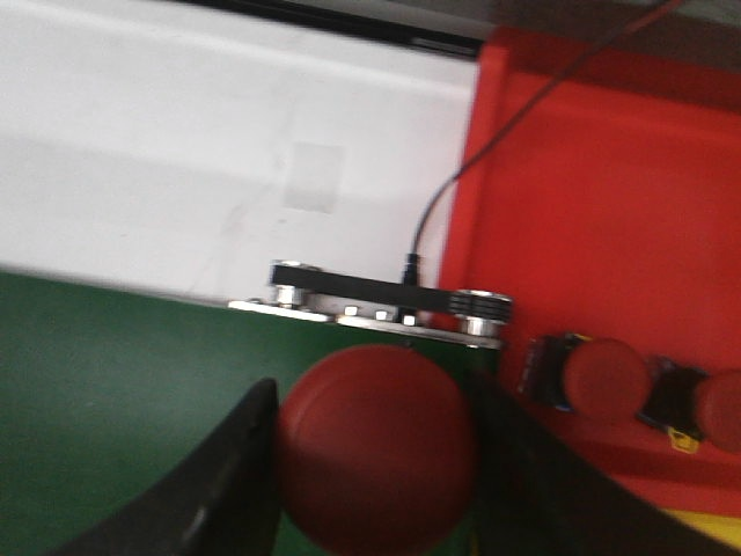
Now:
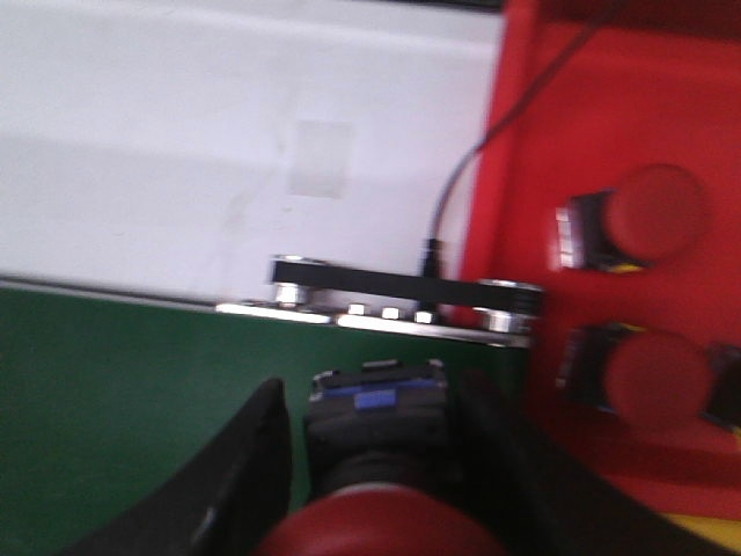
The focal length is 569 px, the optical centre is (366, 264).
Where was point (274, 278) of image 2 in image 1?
[274, 281]
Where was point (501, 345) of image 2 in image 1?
[477, 346]
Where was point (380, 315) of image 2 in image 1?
[373, 317]
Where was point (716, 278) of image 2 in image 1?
[653, 298]
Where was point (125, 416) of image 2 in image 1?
[138, 400]
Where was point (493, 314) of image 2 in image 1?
[470, 320]
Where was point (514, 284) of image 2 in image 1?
[488, 294]
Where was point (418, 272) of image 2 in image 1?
[402, 282]
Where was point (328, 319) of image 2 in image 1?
[327, 318]
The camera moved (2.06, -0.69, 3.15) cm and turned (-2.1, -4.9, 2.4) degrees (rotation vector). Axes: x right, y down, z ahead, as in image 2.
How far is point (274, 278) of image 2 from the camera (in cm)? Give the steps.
Match in image 1: (274, 281)
Lens distortion: small
Without the rotation = (274, 281) rotated by (2.1, 4.9, -2.4) degrees = (324, 263)
Disparity in x = 324 - 274 = 50 px
Pixels from centre = 324 - 366 = -42 px
Depth = (focal length × move right - pixels from centre × move ahead) / disparity = (569 × 2.06 - (-42) × 3.15) / 50 = (1172.14 - (-132.3)) / 50 = 1304.44 / 50 = 26.1 cm
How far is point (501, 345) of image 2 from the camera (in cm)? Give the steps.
Match in image 1: (477, 346)
Lens distortion: small
Without the rotation = (477, 346) rotated by (2.1, 4.9, -2.4) degrees = (531, 320)
Disparity in x = 531 - 501 = 30 px
Pixels from centre = 531 - 366 = 165 px
Depth = (focal length × move right - pixels from centre × move ahead) / disparity = (569 × 2.06 - 165 × 3.15) / 30 = (1172.14 - 519.75) / 30 = 652.39 / 30 = 21.7 cm
